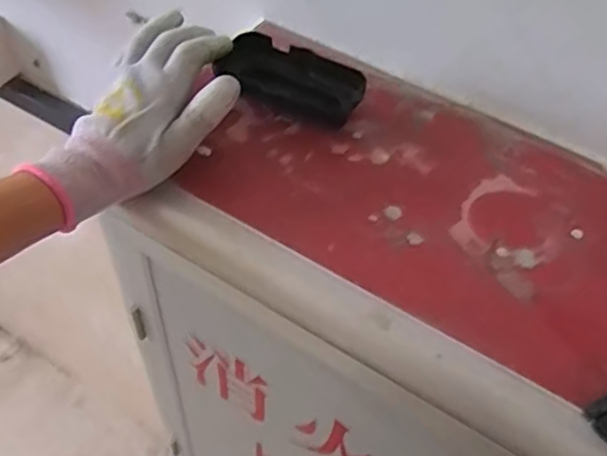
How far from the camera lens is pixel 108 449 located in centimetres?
162.5

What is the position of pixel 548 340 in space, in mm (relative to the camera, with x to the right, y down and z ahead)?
(137, 63, 354)

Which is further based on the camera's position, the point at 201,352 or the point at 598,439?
the point at 201,352

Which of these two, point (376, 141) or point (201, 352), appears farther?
point (201, 352)

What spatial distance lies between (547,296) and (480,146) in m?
0.120

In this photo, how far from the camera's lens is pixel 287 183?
0.410m

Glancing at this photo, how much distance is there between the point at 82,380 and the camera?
5.583ft

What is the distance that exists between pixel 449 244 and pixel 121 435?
147.5cm

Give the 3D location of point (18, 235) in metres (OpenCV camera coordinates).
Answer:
(-0.155, 0.004, 0.339)

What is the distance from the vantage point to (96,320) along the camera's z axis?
1710mm

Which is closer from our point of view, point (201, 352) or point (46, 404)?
point (201, 352)

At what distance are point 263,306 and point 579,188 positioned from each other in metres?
0.225

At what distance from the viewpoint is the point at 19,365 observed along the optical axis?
5.615 ft

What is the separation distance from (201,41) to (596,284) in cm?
28.9

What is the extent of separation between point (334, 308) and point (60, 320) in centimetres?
153.0

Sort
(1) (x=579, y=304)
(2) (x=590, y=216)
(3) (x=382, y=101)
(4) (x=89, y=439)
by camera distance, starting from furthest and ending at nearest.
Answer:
1. (4) (x=89, y=439)
2. (3) (x=382, y=101)
3. (2) (x=590, y=216)
4. (1) (x=579, y=304)

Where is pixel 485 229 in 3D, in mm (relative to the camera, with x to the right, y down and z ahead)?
(114, 1, 394)

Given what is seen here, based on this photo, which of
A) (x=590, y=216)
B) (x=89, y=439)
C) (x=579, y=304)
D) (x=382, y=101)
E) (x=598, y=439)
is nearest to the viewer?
(x=598, y=439)

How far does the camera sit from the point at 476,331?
1.172 ft

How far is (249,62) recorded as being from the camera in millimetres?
457

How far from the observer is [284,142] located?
432 millimetres

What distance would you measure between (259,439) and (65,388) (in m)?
1.305

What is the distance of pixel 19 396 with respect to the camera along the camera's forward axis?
65.70 inches
